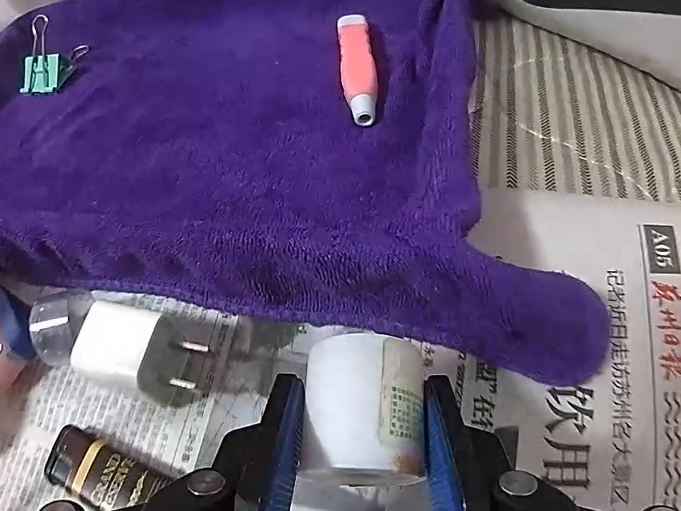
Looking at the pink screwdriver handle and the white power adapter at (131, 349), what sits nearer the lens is the white power adapter.
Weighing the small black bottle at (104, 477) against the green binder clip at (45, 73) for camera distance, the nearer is the small black bottle.
